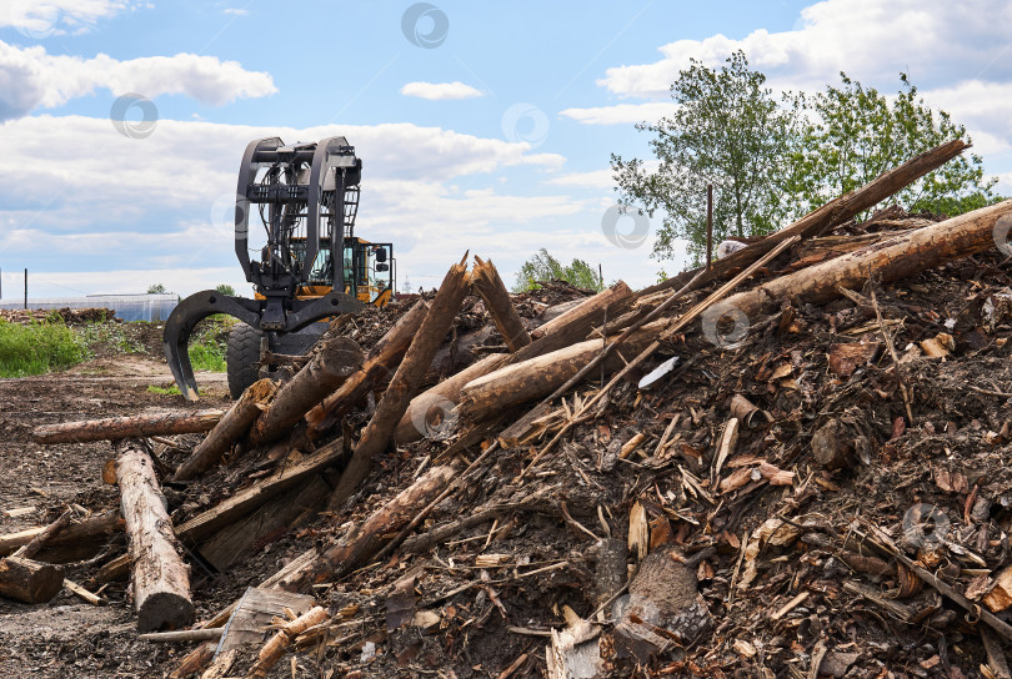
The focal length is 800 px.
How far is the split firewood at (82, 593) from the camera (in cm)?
576.2
